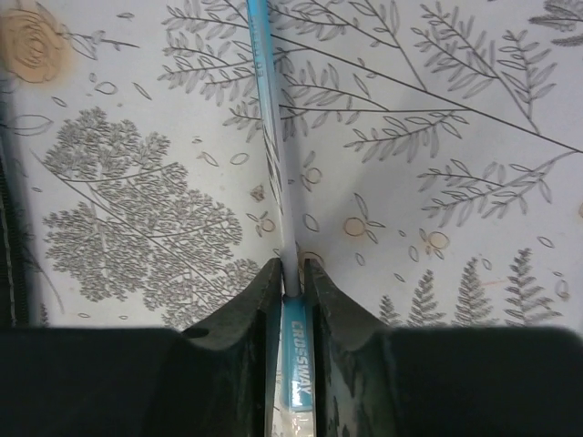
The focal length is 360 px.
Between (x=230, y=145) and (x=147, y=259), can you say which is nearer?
(x=230, y=145)

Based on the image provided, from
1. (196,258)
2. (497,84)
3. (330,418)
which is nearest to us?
(330,418)

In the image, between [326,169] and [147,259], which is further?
[147,259]

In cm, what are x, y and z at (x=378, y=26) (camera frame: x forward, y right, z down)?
(12.2, 2.9, -6.7)

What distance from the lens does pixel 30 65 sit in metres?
0.141

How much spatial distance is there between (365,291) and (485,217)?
0.184 ft

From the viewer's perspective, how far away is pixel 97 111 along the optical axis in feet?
0.469

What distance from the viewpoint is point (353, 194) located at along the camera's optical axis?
0.461 feet

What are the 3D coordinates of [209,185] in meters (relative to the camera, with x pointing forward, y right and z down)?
(0.147, -0.035, -0.015)

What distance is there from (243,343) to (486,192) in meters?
0.112

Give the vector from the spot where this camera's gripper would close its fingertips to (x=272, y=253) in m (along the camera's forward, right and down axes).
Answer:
(0.004, -0.008, -0.006)

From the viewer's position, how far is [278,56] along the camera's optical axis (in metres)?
0.128

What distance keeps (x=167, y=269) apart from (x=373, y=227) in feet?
0.306

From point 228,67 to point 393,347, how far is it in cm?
12.4

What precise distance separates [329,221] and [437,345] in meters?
0.113

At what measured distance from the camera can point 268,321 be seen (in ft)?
0.357

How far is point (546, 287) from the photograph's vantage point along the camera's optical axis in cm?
14.3

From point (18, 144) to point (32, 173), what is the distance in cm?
1.3

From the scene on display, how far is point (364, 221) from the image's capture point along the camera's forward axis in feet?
0.471

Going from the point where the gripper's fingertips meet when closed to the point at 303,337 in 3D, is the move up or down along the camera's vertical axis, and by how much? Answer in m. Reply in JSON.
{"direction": "down", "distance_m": 0.029}

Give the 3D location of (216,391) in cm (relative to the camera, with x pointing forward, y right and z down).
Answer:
(5.1, -1.1, 2.4)

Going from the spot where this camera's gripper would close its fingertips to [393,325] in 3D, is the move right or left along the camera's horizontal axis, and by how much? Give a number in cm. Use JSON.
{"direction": "right", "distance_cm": 4.5}

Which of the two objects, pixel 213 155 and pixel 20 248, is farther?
pixel 20 248

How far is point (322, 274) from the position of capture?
0.122 m

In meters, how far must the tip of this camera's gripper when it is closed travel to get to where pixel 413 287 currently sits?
0.052

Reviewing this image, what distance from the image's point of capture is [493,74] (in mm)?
122

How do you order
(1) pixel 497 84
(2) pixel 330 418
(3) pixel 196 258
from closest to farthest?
1. (2) pixel 330 418
2. (1) pixel 497 84
3. (3) pixel 196 258
